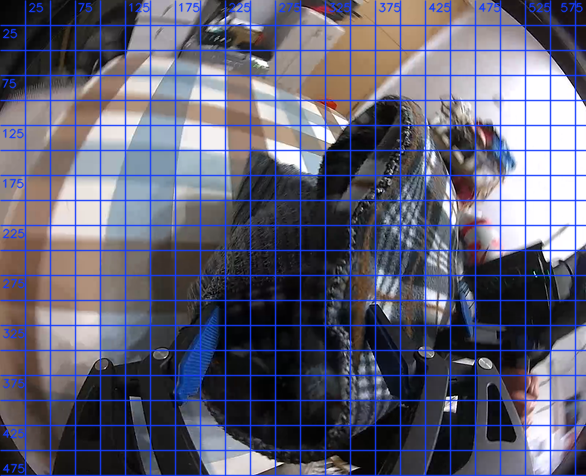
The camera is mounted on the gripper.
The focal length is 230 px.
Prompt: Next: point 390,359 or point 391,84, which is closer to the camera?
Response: Point 390,359

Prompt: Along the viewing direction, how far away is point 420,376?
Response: Approximately 0.057 meters

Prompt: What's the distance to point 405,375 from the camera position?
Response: Approximately 0.059 meters

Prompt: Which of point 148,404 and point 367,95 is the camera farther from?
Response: Point 367,95

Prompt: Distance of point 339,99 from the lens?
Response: Approximately 1.729 meters

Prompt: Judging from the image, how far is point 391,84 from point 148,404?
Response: Approximately 2.234 meters

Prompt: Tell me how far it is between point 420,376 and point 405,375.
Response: Approximately 0.006 meters

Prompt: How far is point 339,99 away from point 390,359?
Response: Approximately 2.139 meters

